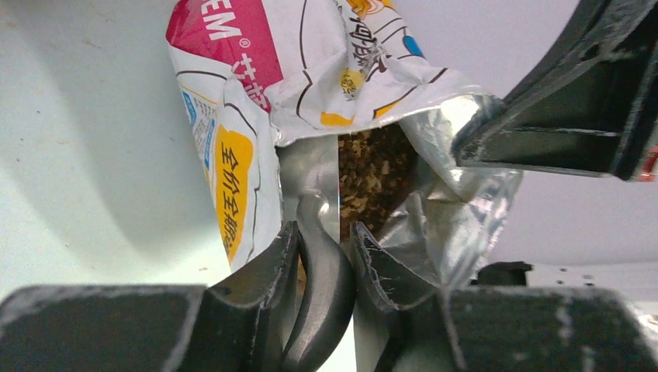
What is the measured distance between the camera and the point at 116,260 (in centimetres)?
22.0

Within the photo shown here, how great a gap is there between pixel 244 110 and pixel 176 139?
0.451ft

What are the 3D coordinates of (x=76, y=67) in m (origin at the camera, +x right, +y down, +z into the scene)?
(-0.177, -0.082, 0.230)

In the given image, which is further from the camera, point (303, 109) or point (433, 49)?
point (433, 49)

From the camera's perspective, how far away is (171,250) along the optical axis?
0.25 m

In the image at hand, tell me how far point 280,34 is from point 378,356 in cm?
21.4

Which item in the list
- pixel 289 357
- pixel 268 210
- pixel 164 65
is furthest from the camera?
pixel 164 65

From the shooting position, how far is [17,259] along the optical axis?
18.4cm

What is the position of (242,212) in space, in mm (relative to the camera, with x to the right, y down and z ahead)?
(-52, 16, 197)

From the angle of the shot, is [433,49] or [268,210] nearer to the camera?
[268,210]

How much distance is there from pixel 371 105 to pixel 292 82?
0.05 meters

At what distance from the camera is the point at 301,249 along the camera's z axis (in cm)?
12.5

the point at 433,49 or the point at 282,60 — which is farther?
the point at 433,49

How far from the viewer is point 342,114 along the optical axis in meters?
0.18

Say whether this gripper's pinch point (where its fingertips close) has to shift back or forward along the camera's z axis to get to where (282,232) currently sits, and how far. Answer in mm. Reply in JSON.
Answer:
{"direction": "back", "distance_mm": 25}

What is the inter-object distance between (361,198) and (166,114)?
0.580 feet

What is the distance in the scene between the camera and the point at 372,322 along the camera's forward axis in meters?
0.08

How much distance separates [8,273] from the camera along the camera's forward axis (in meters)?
0.18

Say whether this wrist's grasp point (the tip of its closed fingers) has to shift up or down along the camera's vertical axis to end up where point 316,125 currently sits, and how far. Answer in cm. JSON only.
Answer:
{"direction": "up", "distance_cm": 5.0}

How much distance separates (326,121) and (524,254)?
76.8 cm

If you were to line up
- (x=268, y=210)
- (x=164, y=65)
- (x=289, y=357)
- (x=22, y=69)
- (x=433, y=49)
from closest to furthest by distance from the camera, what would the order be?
(x=289, y=357), (x=268, y=210), (x=22, y=69), (x=164, y=65), (x=433, y=49)

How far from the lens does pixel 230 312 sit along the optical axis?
4.3cm

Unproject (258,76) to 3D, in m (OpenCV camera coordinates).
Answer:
(-0.049, -0.073, 0.222)

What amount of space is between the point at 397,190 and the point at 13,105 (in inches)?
10.92

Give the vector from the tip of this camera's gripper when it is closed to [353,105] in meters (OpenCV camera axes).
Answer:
(0.014, -0.065, 0.038)

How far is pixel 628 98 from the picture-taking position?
16.2 cm

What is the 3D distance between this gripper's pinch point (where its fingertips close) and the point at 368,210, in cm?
14.7
